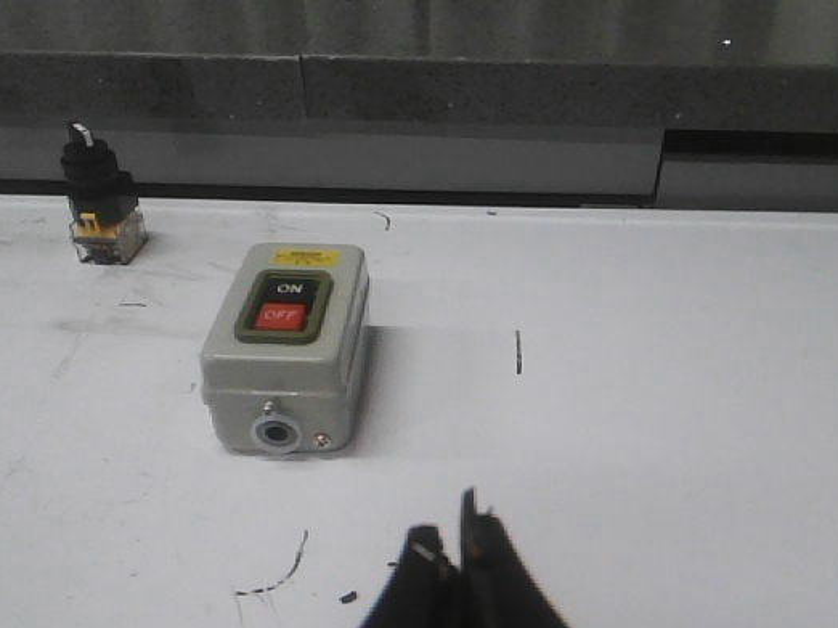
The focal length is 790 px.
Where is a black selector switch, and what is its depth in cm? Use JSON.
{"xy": [98, 198], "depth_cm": 43.7}
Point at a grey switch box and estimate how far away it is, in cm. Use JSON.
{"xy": [284, 344], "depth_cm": 31.0}
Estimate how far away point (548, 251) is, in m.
0.475
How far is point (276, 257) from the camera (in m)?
0.366
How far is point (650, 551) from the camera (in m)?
0.292
